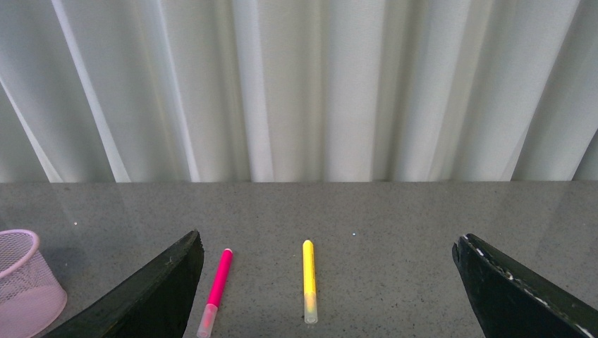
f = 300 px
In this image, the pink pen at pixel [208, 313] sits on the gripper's left.
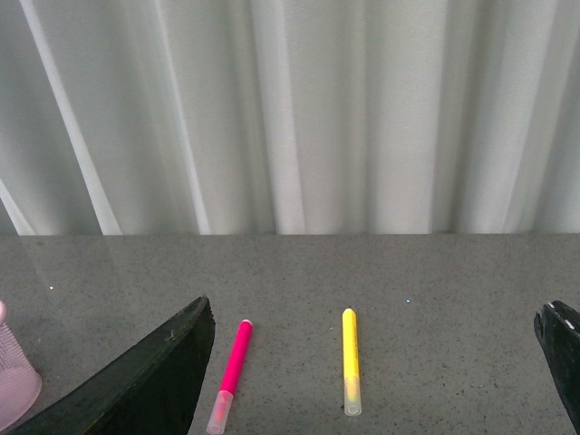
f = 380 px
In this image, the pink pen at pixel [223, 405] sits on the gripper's left.
